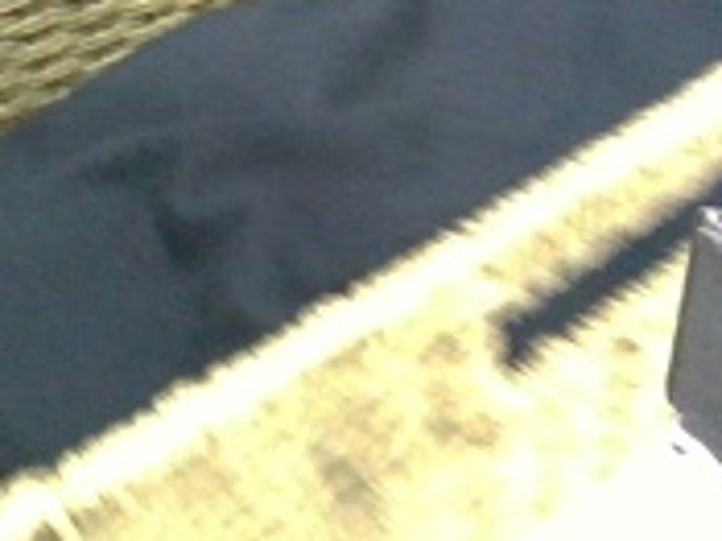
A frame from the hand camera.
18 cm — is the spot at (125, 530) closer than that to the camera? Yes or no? Yes
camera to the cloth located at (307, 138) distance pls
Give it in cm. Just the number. 32.8
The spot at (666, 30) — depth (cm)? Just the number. 34.8
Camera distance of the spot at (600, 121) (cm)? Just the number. 32.8
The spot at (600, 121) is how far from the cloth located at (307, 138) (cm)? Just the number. 10.4
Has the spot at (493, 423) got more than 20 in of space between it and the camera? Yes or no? No
